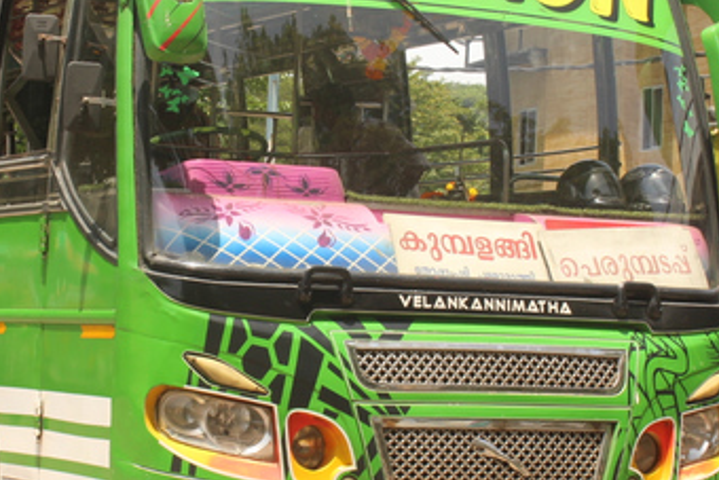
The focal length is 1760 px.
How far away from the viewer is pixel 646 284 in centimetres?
660

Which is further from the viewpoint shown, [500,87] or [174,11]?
[500,87]

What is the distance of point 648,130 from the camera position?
6.93 m

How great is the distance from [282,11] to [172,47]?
0.73 metres

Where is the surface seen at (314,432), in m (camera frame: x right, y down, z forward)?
(-0.15, 0.64, 5.86)

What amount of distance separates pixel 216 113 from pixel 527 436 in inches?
61.9

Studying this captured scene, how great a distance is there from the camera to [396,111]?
6.53m

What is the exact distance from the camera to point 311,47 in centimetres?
633

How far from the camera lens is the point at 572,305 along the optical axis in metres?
6.43

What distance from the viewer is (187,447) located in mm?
5839

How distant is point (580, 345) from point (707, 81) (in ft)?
7.06

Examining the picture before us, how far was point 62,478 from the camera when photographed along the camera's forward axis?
21.1ft

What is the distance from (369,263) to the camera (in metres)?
6.09

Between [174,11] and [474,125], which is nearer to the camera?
[174,11]

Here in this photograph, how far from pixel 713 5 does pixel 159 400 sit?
117 inches

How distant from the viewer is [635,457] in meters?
6.43

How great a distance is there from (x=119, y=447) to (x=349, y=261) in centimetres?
101

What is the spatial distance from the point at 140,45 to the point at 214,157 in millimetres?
488

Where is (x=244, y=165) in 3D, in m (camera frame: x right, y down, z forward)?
(-0.40, -0.26, 6.09)

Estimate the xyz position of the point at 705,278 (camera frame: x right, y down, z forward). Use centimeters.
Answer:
(131, 15, 686)
